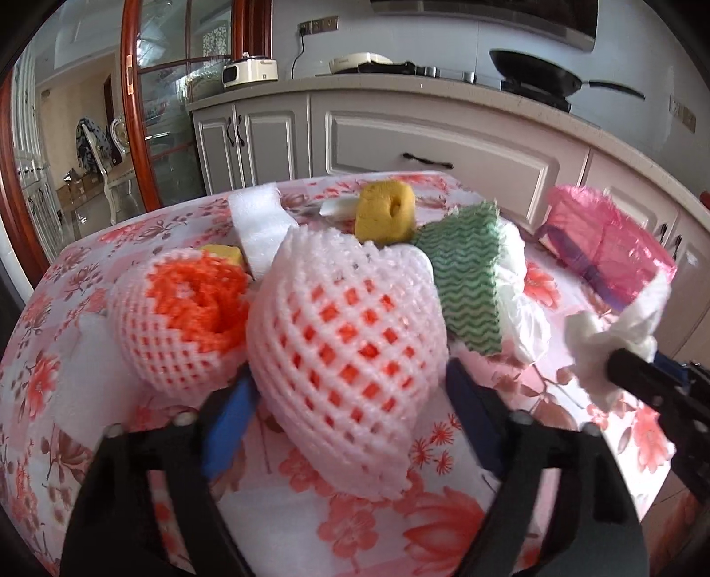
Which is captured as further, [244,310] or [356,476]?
[244,310]

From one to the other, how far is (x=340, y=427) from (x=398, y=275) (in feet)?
0.19

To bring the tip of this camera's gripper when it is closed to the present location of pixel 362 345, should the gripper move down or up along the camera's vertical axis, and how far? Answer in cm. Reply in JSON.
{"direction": "up", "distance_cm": 1.8}

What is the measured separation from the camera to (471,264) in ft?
0.57

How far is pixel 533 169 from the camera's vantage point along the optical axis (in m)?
0.46

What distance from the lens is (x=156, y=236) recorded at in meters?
0.30

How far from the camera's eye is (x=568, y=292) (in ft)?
0.77

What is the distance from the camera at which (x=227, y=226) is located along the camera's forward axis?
311 millimetres

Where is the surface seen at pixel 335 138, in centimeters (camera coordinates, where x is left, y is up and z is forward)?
(5.2, 44.0, 70.0)

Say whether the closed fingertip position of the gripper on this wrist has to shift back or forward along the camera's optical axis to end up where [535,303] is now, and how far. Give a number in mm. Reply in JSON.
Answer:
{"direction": "forward", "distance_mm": 44}

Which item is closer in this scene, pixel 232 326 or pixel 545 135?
pixel 232 326

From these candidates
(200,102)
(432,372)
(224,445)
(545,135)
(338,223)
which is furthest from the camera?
(200,102)

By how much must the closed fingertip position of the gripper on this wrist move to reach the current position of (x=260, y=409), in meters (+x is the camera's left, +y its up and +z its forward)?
(0.056, -0.036, 0.017)

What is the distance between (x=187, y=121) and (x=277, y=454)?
166.2 centimetres

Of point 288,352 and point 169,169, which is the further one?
point 169,169

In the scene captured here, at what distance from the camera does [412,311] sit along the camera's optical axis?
0.10 m

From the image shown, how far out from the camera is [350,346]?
85mm

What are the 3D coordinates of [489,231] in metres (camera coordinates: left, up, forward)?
(-0.099, 0.044, 0.178)

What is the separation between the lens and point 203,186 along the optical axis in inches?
51.89

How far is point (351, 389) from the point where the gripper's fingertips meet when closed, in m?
0.05

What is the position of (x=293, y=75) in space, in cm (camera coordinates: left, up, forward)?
(33.1, 119.4, 113.8)

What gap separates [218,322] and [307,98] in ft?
2.58

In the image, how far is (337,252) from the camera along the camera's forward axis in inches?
3.87

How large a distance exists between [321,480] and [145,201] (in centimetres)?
150.5

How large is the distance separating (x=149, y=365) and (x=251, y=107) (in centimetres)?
98.5

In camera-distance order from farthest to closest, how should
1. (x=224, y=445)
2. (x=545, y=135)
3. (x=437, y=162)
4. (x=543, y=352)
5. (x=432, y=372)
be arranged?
(x=437, y=162) > (x=545, y=135) > (x=543, y=352) > (x=432, y=372) > (x=224, y=445)

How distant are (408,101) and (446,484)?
27.33 inches
